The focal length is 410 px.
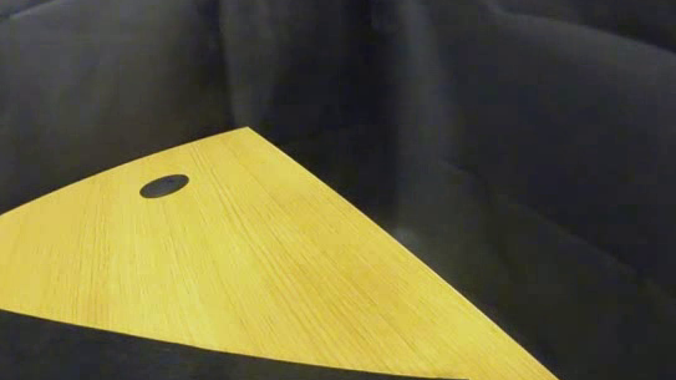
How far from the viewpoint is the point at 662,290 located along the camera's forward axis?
0.437m

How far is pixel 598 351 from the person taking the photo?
0.544 m

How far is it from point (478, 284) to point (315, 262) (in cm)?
57.8

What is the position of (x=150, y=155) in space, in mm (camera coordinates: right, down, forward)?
(-280, -77, 586)

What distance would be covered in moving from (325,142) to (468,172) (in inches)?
10.36

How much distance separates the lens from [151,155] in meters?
0.578

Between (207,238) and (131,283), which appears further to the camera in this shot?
(207,238)

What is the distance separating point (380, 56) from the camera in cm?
75.4

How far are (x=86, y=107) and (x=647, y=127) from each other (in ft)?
2.454

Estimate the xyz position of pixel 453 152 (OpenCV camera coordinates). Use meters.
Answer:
(0.200, -0.083, 0.708)

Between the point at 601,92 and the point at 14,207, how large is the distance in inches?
33.20

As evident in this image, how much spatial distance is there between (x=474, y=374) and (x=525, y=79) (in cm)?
52.4

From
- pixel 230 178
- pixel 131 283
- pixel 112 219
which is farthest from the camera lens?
pixel 230 178

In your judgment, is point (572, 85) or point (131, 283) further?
point (572, 85)

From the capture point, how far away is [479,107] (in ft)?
2.080

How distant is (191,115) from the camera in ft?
1.987

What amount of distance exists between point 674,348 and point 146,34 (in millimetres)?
922

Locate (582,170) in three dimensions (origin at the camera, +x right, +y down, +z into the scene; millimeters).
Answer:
(344, -59, 522)

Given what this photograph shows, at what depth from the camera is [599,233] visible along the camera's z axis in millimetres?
520

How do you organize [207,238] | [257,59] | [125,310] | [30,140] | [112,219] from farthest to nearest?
[257,59], [30,140], [112,219], [207,238], [125,310]

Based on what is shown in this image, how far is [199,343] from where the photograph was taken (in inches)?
7.89

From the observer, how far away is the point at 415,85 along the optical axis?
72.2 centimetres
